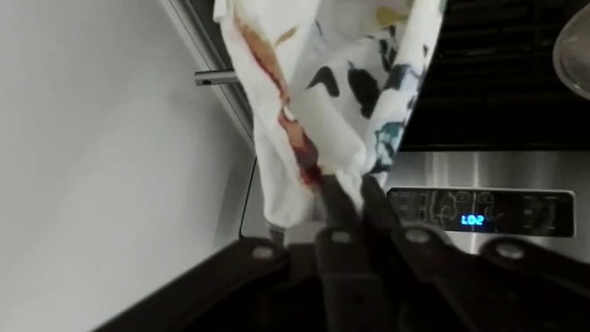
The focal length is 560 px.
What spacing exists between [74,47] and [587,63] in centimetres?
62.7

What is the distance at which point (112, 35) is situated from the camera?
30.51 inches

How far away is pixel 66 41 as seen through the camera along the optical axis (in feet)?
2.28

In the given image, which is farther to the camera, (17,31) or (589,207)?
(589,207)

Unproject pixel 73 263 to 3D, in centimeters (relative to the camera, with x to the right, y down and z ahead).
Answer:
(-28.2, 12.4, 69.7)

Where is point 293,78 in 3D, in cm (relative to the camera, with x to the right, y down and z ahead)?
(-0.1, -2.5, 15.9)

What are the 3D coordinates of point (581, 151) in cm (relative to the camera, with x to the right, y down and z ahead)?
(39.8, -2.1, 82.3)

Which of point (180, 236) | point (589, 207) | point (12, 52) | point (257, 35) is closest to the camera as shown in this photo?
point (257, 35)

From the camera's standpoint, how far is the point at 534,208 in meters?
0.80

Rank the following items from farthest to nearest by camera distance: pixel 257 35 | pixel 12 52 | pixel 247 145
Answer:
pixel 247 145, pixel 12 52, pixel 257 35

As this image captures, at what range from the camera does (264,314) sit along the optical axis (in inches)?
4.80

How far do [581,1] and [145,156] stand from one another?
59.4 centimetres

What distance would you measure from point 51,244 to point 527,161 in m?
0.66

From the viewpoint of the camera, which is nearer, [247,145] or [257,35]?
[257,35]

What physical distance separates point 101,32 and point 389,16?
0.67 meters

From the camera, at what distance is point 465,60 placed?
32.86 inches

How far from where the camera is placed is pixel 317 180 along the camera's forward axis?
162 millimetres

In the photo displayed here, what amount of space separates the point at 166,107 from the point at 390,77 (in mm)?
760

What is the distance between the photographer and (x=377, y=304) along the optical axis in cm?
9.9

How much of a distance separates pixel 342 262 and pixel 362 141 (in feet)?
0.17

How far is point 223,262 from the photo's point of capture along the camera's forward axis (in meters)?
0.12

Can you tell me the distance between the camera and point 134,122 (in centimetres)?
81.5

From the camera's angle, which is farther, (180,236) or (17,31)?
(180,236)
